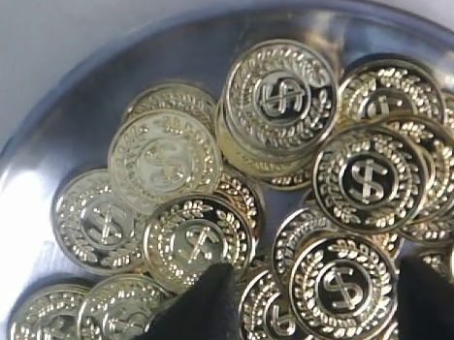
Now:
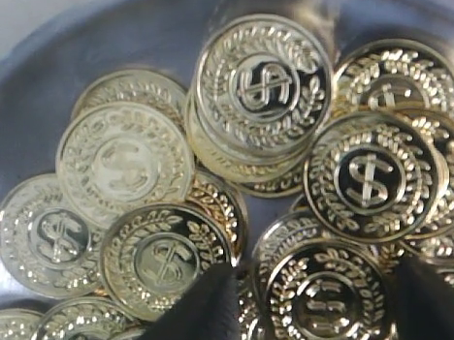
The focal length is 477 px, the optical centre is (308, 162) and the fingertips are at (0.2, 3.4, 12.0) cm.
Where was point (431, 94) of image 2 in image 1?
[418, 104]
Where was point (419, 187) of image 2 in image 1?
[410, 185]
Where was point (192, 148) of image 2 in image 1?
[220, 148]
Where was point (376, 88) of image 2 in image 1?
[374, 99]
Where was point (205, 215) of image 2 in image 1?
[230, 204]
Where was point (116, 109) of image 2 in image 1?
[158, 116]
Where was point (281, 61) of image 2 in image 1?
[296, 77]
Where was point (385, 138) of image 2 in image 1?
[381, 145]
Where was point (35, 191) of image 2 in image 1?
[88, 183]
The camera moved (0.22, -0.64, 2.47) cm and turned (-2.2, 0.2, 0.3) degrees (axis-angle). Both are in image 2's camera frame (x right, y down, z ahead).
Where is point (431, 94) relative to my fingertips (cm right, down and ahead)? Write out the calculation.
Match in image 1: (418, 104)
Lens distortion: small, but the point shifts too little to triangulate reliably
Depth by eye ≈ 11.8 cm
Right of the camera = (x - centre x) · depth / focal length = (431 - 308) · 11.8 / 477 = 3.0 cm
Down from the camera = (y - centre y) · depth / focal length = (94 - 162) · 11.8 / 477 = -1.7 cm
Offset = (right, down, depth) - fingertips = (3.0, -1.7, 11.8) - (0.2, 3.4, 12.0) = (2.8, -5.1, -0.2) cm
Between the fingers? no
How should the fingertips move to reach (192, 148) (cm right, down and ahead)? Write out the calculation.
Match in image 1: (220, 148)
Lens distortion: small
Corrected for the turn = (220, 148) rotated by (2.2, -0.2, -0.3) degrees = (218, 130)
Disparity in x = 218 - 192 = 26 px
Pixels from centre = 218 - 308 = -90 px
Depth = (focal length · move right - pixels from centre · move ahead) / disparity = (477 · 0.22 - (-90) · 2.47) / 26 = (104.94 - (-222.3)) / 26 = 327.24 / 26 = 12.6 cm
Right of the camera = (x - centre x) · depth / focal length = (192 - 308) · 12.6 / 477 = -3.1 cm
Down from the camera = (y - centre y) · depth / focal length = (148 - 162) · 12.6 / 477 = -0.4 cm
Offset = (right, down, depth) - fingertips = (-3.1, -0.4, 12.6) - (0.2, 3.4, 12.0) = (-3.3, -3.8, 0.6) cm
Between the fingers? no
